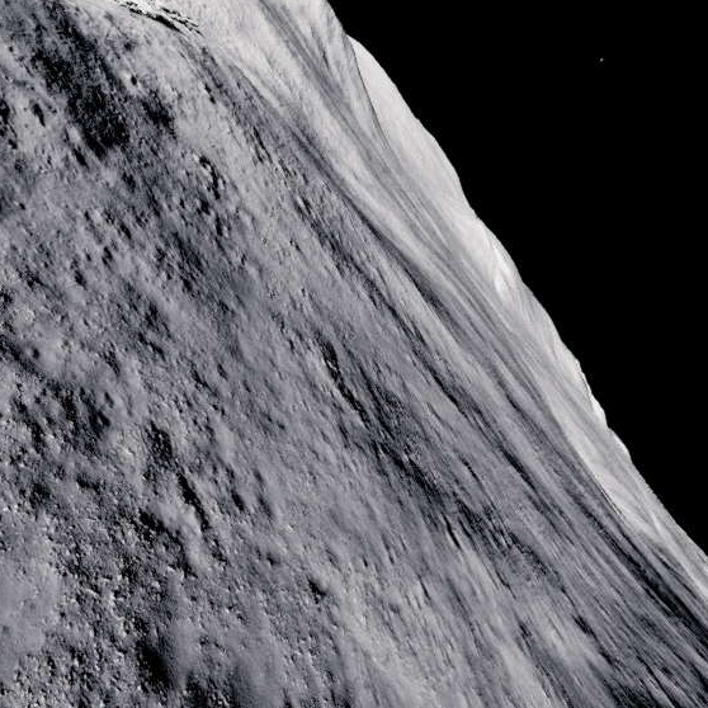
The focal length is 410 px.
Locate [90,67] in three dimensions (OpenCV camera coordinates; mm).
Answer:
(-10612, -11510, 16203)

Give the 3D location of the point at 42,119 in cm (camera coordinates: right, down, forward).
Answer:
(-935, -702, 1199)

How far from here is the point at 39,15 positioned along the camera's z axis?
607 inches

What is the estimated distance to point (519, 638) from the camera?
14.9 m

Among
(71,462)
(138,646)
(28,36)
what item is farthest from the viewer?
(28,36)

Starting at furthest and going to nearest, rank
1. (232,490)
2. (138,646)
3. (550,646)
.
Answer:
(550,646) → (232,490) → (138,646)

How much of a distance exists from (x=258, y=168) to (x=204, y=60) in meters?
13.1

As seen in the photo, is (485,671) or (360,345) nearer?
(485,671)

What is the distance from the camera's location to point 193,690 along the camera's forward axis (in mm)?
6011

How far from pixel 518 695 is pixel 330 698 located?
8.44 meters

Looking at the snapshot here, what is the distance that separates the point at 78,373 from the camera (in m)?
7.97

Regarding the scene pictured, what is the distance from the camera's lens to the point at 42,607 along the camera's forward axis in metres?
5.27

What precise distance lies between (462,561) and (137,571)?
1242 centimetres

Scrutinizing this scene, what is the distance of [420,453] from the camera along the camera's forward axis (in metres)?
18.8

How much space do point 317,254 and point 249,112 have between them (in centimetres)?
1615

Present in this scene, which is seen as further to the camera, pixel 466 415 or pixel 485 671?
pixel 466 415

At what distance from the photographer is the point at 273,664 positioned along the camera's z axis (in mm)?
7247

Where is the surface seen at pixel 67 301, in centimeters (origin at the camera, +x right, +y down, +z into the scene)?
(-639, -117, 886)

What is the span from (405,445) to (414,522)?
13.5ft

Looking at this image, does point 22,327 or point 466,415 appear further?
point 466,415

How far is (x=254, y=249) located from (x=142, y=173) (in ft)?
17.3

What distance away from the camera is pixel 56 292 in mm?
8762

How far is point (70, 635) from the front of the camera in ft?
17.4
